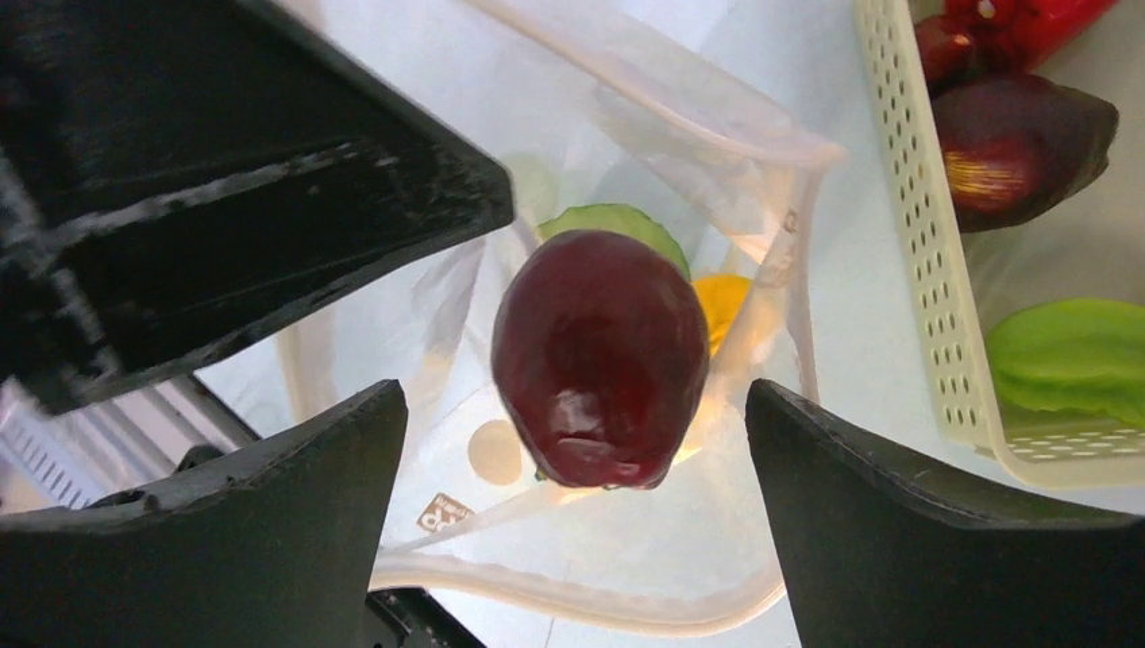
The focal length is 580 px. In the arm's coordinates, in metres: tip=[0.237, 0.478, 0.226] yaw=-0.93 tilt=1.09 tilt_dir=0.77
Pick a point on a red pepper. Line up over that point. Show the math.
Red pepper: at (1020, 47)
Going straight down, the gripper lands at: (579, 394)
Offset right in the image ≈ 0.191 m
Offset up in the image ≈ 0.181 m
Image right, in the arm's axes = (cos(yaw), sin(yaw)) = (cos(-0.93), sin(-0.93)) = (0.598, -0.802)
Image up, in the arm's axes = (-sin(yaw), cos(yaw)) = (0.802, 0.598)
Move = offset right * image right + offset up * image up = 0.191 * (0.598, -0.802) + 0.181 * (0.802, 0.598) = (0.259, -0.045) m
New position = tip + move = (0.237, 0.478) + (0.259, -0.045) = (0.496, 0.433) m
Distance to move = sqrt(0.259^2 + (-0.045)^2) = 0.263 m
Lined up before the move (within 0.02 m)? 0.263 >= 0.02, so no
